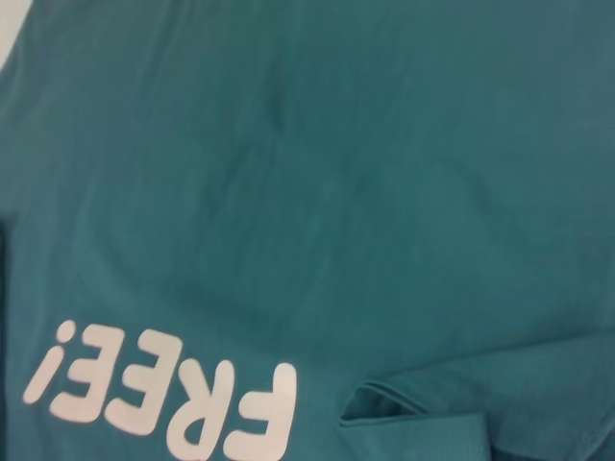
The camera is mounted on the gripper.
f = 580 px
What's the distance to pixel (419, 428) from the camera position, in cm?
25 centimetres

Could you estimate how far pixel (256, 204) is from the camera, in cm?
34 centimetres

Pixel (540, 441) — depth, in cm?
23 centimetres

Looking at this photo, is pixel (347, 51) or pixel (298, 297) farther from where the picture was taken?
pixel (347, 51)

